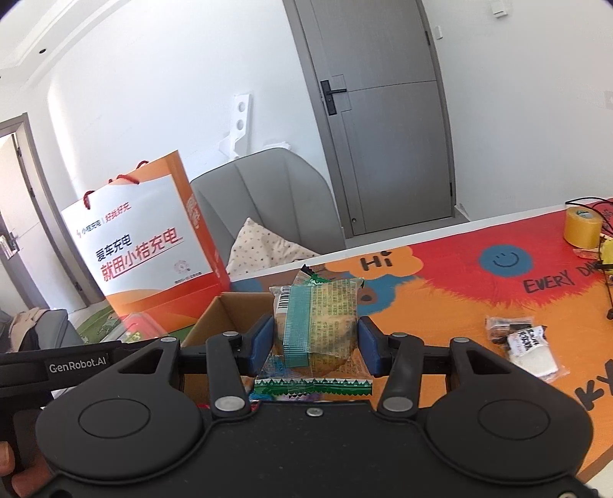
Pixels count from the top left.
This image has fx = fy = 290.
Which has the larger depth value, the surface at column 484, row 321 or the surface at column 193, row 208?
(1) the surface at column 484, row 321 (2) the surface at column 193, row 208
2
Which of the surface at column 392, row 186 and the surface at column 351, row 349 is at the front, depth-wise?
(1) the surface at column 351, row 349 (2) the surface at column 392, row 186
1
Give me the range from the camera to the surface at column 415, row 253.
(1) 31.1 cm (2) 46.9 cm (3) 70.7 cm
2
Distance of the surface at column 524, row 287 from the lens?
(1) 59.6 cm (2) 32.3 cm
2
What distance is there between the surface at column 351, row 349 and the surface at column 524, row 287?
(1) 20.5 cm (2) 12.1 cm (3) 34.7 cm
3
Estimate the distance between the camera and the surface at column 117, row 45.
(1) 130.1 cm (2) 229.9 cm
1
